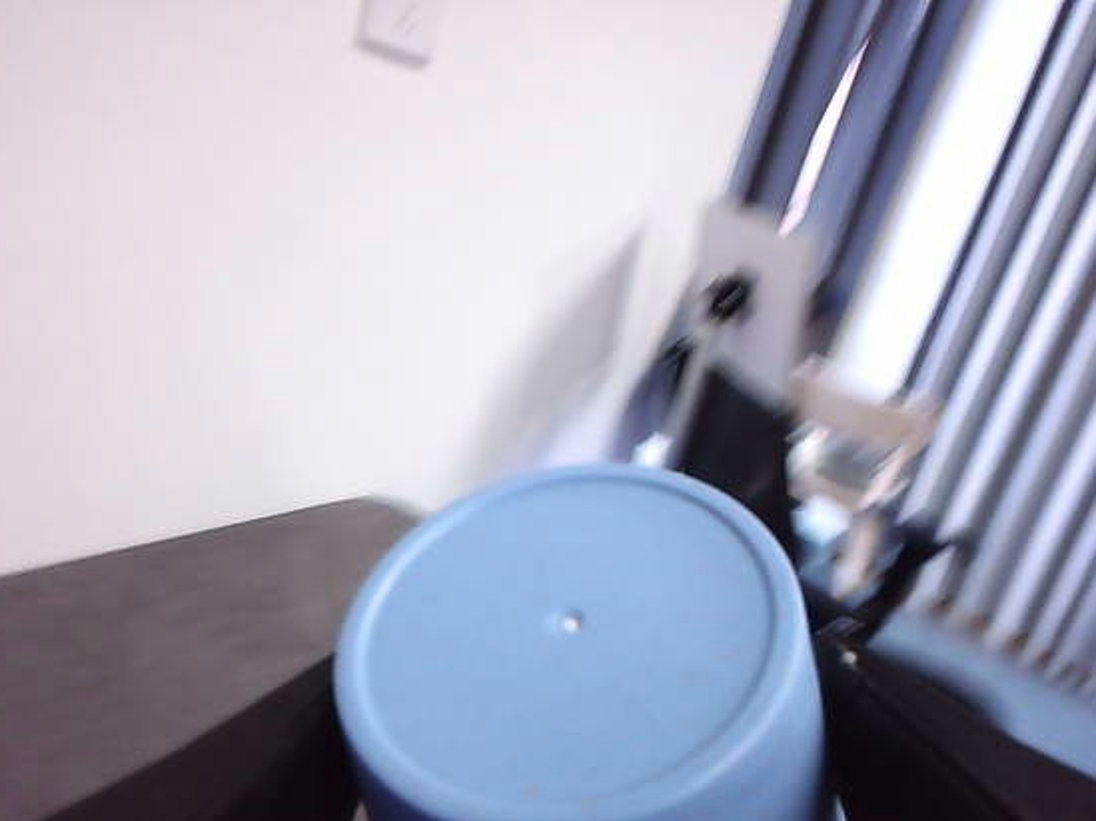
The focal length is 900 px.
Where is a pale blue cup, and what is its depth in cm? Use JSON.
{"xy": [577, 700], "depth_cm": 9.6}
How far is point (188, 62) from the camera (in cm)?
66.6
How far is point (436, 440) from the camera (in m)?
1.11
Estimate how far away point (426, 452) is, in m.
1.10
